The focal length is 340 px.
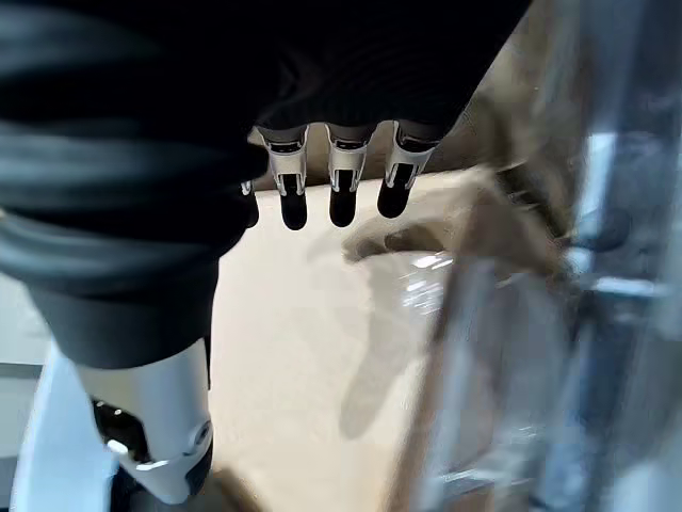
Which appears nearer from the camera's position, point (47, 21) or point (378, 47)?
point (47, 21)

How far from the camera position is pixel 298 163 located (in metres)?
0.148

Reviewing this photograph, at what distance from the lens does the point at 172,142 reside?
4.2 cm

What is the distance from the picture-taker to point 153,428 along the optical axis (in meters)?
0.061

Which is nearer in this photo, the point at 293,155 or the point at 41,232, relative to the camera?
the point at 41,232

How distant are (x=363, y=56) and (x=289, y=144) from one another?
2.94 inches

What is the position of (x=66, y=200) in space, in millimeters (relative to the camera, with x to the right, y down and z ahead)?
(-30, -8, 39)

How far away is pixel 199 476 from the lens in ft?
0.248

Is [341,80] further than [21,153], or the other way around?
[341,80]

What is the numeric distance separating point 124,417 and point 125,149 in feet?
0.155

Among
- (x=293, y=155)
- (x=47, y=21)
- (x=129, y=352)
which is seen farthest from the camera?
(x=293, y=155)

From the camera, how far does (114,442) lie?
0.062 m

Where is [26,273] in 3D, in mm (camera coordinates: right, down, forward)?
(-40, 0, 45)

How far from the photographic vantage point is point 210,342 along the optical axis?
63mm

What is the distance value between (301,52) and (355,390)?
133 mm

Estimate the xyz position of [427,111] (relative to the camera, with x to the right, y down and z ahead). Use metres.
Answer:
(0.025, -0.038, 0.080)

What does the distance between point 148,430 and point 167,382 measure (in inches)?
0.47

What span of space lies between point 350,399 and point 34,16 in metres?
0.149

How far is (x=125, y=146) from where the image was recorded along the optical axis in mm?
38

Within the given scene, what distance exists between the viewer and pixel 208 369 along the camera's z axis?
6.5cm

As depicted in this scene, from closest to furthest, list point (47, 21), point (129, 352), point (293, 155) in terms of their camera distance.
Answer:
point (47, 21) → point (129, 352) → point (293, 155)

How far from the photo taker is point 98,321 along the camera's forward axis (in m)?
0.048
